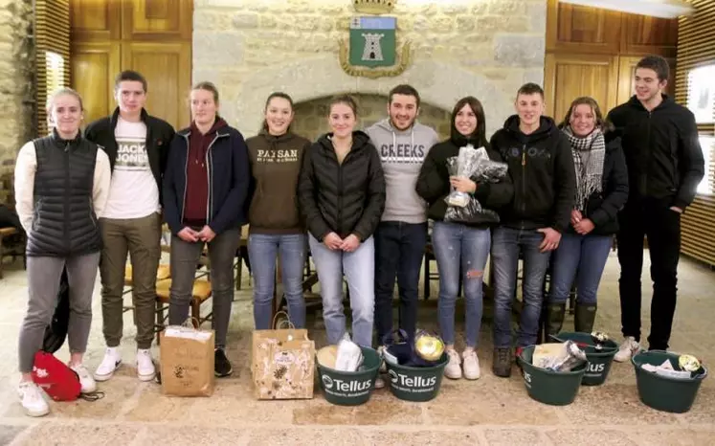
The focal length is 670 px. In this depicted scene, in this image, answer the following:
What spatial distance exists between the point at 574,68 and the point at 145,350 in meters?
5.96

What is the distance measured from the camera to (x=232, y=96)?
6.97 meters

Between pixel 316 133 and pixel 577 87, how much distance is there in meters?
3.02

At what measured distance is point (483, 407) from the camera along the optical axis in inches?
125

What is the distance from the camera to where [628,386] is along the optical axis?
11.4 feet

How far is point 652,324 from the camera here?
3854 mm

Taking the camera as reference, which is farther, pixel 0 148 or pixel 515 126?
pixel 0 148

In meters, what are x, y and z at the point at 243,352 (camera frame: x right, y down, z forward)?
(-0.67, 0.76, 3.95)

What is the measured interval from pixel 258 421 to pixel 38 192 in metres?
1.41

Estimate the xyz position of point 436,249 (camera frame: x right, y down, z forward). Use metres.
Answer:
(0.41, 0.14, 3.47)

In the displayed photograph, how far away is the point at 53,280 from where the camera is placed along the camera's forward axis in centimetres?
303

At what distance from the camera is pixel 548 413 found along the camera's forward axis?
3117 mm

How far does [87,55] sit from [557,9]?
5.25m

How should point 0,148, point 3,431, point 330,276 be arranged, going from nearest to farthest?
point 3,431 < point 330,276 < point 0,148

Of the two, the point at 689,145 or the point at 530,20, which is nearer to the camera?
the point at 689,145

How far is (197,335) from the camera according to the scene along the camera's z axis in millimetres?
3201

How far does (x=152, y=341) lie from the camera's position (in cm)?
369

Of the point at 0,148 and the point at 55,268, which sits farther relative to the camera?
the point at 0,148

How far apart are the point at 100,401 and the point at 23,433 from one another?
386 mm

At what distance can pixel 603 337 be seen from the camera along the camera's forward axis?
351 cm

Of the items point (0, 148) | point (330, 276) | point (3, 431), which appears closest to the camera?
point (3, 431)

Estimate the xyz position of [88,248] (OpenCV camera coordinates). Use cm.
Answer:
(-123, 12, 309)

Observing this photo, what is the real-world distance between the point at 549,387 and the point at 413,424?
71cm
